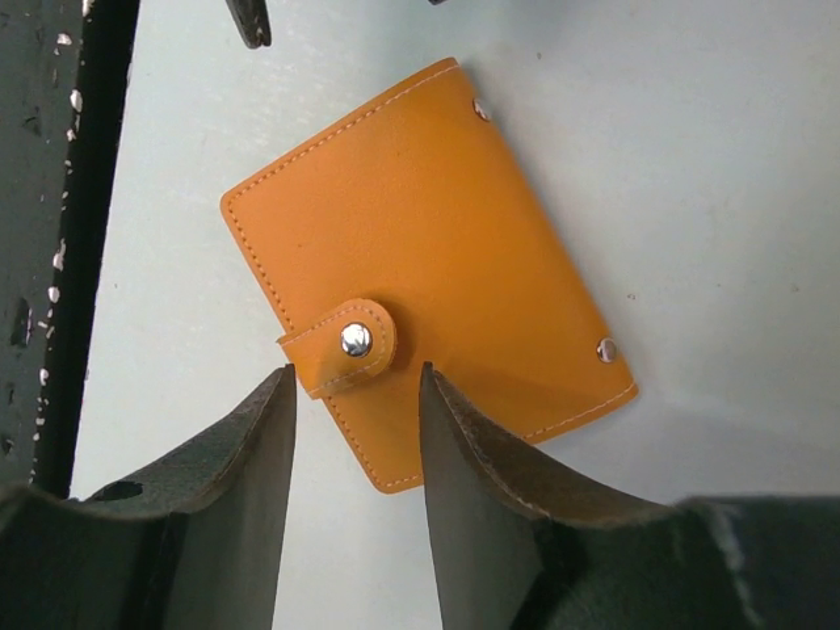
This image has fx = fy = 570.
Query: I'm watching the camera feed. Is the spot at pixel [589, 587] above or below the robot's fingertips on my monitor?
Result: Below.
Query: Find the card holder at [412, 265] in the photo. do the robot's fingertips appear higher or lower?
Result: Lower.
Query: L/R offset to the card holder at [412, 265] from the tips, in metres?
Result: Right 0.015 m.
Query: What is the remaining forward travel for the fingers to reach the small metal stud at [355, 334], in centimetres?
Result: 1.3 cm.
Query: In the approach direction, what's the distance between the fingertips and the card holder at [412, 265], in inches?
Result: 1.0 in.
